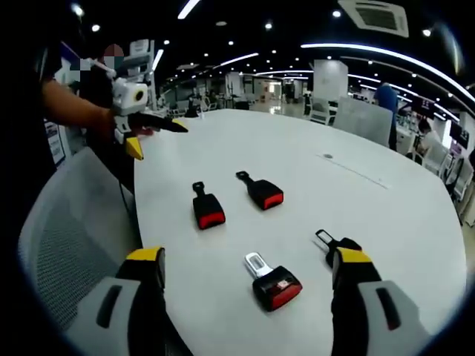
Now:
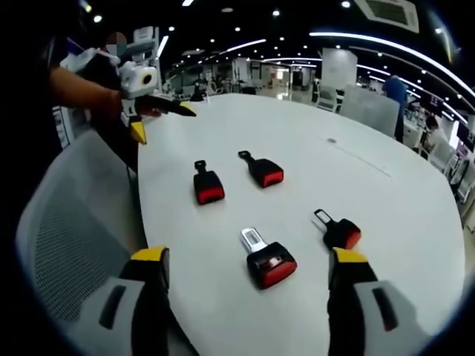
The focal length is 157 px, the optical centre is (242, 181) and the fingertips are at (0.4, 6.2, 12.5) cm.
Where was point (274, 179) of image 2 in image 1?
[275, 201]
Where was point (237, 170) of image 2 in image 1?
[236, 192]
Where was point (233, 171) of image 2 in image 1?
[232, 194]
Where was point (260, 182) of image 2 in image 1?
[260, 204]
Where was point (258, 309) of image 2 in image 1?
[266, 330]
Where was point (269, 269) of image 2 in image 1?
[276, 293]
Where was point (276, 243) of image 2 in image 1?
[281, 267]
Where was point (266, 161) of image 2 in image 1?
[265, 182]
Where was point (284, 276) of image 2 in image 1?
[290, 298]
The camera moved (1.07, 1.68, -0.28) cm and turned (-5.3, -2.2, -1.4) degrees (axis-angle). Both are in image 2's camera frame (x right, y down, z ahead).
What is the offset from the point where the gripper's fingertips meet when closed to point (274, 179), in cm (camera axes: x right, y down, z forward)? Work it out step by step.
Match in image 1: (275, 201)
Lens distortion: small
Without the rotation = (275, 201) rotated by (5.3, 2.2, 1.4) degrees = (281, 187)
Parallax in y = 187 - 179 = 8 px, too small to triangulate
Estimated depth ≈ 29.7 cm
Right of the camera ≈ 6.2 cm
Down from the camera ≈ -0.5 cm
Offset = (right, down, depth) - fingertips = (6.2, -0.5, 29.7) - (0.4, 6.2, 12.5) = (5.8, -6.7, 17.2) cm
Between the fingers? no
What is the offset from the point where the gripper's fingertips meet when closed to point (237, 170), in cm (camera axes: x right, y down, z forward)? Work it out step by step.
Match in image 1: (236, 192)
Lens distortion: small
Without the rotation = (236, 192) rotated by (5.3, 2.2, 1.4) degrees = (242, 177)
Parallax in y = 177 - 170 = 7 px, too small to triangulate
Estimated depth ≈ 35.4 cm
Right of the camera ≈ -1.3 cm
Down from the camera ≈ -2.6 cm
Offset = (right, down, depth) - fingertips = (-1.3, -2.6, 35.4) - (0.4, 6.2, 12.5) = (-1.7, -8.8, 22.9) cm
Between the fingers? no
